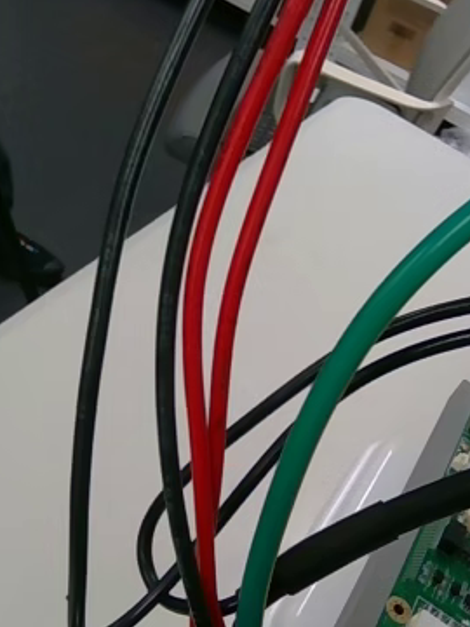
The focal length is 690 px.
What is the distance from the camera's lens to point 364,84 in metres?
1.064

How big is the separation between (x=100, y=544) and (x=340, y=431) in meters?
0.201

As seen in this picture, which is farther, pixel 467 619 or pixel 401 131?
pixel 401 131

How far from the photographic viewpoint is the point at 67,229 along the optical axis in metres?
1.741

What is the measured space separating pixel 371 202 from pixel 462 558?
51.4 centimetres

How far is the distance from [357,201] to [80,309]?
1.097 feet

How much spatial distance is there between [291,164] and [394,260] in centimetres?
15.9

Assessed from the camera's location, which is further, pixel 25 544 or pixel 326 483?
pixel 326 483

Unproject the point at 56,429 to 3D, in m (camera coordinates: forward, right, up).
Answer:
(0.429, -0.114, -0.074)

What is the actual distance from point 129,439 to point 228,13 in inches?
101.86

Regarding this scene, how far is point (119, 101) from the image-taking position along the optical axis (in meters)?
2.255

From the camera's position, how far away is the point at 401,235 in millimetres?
693

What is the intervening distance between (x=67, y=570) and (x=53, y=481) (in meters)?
0.059

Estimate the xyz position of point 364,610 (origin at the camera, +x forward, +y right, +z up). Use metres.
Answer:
(0.229, 0.046, -0.105)

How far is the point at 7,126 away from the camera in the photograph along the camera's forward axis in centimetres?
200.6

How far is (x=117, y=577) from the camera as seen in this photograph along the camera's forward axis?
0.360 metres

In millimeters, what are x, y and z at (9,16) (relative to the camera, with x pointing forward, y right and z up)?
(2489, -776, 1013)

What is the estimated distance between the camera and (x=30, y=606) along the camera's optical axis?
343mm

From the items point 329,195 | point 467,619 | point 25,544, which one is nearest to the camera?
point 467,619

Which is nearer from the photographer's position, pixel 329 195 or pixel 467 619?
pixel 467 619

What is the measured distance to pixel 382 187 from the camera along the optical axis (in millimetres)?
753

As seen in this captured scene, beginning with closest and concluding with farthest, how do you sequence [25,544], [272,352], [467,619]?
[467,619]
[25,544]
[272,352]

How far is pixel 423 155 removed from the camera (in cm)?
83.6
